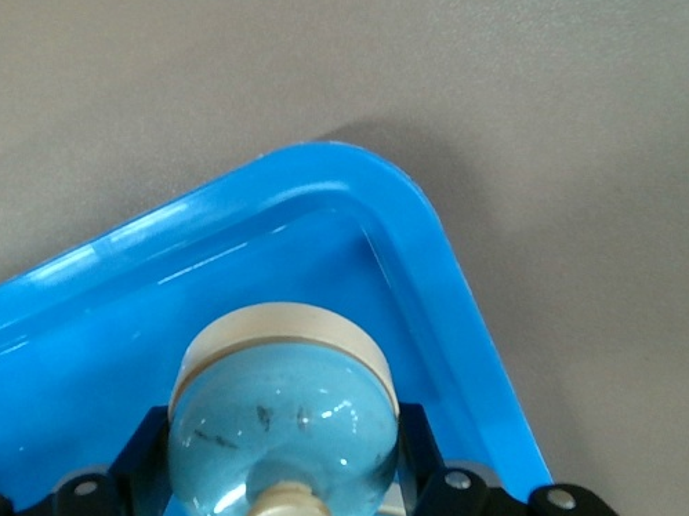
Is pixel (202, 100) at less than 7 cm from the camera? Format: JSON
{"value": false}
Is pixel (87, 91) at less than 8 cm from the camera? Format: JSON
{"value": false}
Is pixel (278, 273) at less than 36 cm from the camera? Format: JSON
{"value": true}
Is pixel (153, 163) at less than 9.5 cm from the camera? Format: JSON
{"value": false}
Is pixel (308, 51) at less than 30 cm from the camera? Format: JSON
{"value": true}
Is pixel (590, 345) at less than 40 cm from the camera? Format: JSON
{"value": true}
